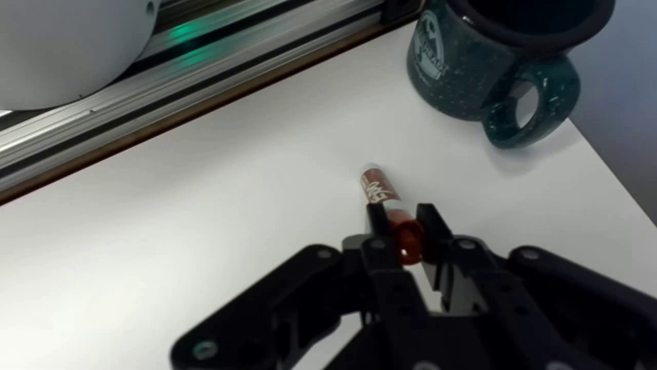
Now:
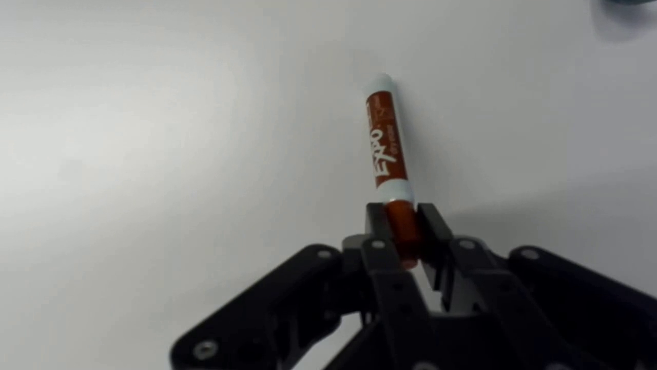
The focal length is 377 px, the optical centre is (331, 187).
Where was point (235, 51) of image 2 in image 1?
[182, 265]
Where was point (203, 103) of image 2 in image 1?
[156, 324]
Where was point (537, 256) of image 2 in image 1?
on the gripper
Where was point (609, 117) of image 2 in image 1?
[536, 238]
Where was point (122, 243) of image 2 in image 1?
out of view
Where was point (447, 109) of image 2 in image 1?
hidden
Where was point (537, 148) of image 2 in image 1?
hidden
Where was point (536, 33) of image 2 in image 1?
[448, 182]
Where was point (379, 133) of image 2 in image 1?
moved
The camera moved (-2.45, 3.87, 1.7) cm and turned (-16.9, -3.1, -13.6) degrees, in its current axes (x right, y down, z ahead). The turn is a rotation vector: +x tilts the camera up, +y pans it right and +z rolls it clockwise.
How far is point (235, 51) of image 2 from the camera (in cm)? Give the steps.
In image 1: (182, 265)
Lens distortion: small
Without the rotation = (182, 265) rotated by (16.9, 3.1, 13.6) degrees = (205, 119)
Parallax in y = 119 - 51 = 68 px
Pixels from centre = 119 - 187 = -68 px
Depth = (focal length × move down - pixels from centre × move ahead) / parallax = (377 × 3.87 - (-68) × 1.7) / 68 = (1458.99 - (-115.6)) / 68 = 1574.59 / 68 = 23.2 cm
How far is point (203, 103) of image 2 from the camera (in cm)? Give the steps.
In image 1: (156, 324)
Lens distortion: small
Without the rotation = (156, 324) rotated by (16.9, 3.1, 13.6) degrees = (175, 168)
Parallax in y = 168 - 103 = 65 px
Pixels from centre = 168 - 187 = -19 px
Depth = (focal length × move down - pixels from centre × move ahead) / parallax = (377 × 3.87 - (-19) × 1.7) / 65 = (1458.99 - (-32.3)) / 65 = 1491.29 / 65 = 22.9 cm
